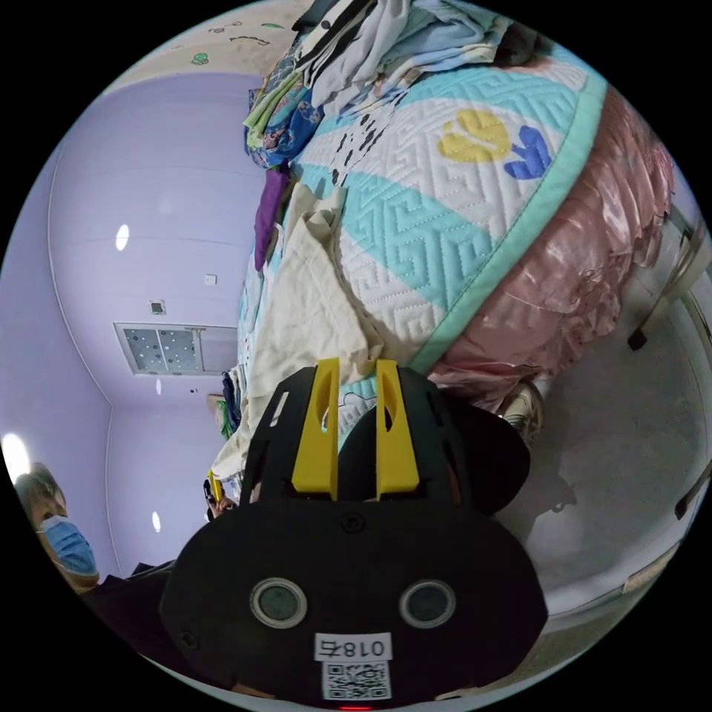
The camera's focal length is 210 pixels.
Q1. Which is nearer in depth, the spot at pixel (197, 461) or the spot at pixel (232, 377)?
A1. The spot at pixel (232, 377) is nearer the lens.

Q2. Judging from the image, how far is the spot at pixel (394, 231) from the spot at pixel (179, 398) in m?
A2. ~3.31 metres

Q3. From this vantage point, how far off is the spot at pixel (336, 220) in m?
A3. 0.18 metres.

